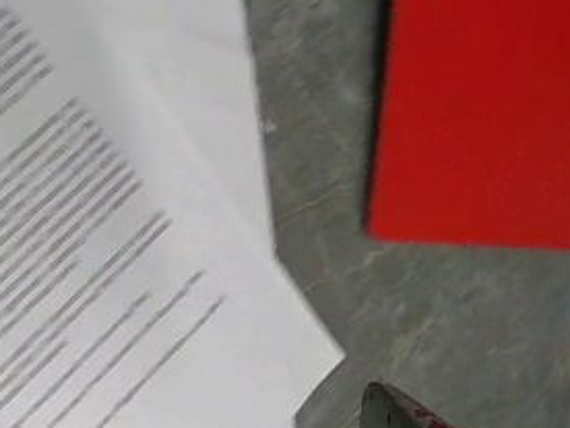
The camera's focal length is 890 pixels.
The distance from the camera to the point at (343,278) comes out to 349 mm.
The distance between the lens and the point at (85,267) is 283 mm.
The camera sees the point at (215,201) at a depth of 312 mm.
The camera is separated from the point at (376,348) by 360 mm.
In camera coordinates, the point at (525,265) has a depth of 409 mm.
The distance from the camera to the point at (277,75) is 329 mm.
